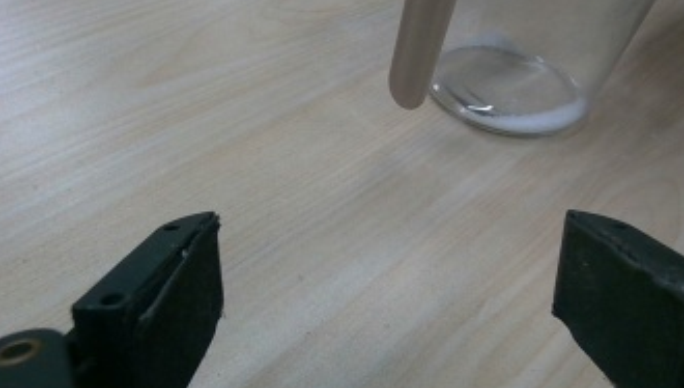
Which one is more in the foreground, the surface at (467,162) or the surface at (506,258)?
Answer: The surface at (506,258).
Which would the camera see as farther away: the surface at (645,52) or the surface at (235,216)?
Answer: The surface at (645,52).
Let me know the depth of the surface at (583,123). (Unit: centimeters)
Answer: 20 cm.
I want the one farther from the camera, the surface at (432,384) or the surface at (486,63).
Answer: The surface at (486,63).
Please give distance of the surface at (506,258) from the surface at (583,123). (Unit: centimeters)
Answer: 9 cm.
